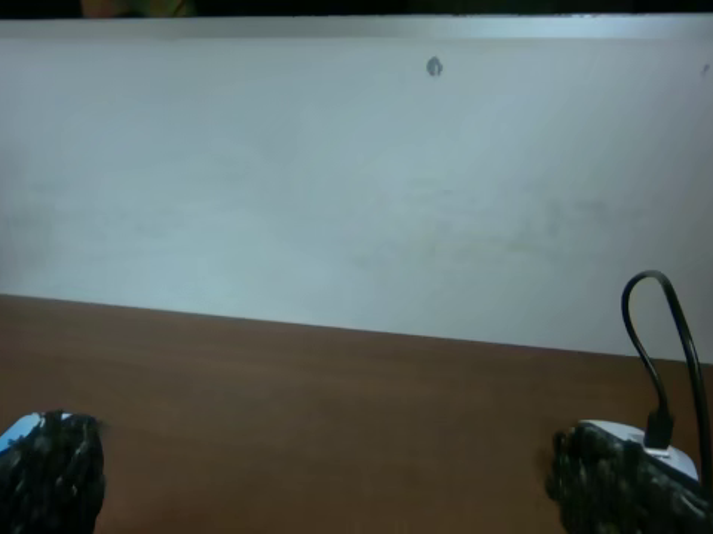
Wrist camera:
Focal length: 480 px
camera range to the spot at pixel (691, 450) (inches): 18.0
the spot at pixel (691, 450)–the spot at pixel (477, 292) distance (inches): 10.5
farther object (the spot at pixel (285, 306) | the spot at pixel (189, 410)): spot at pixel (285, 306)
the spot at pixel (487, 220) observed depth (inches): 23.4
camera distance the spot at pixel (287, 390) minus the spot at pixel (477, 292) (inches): -4.2
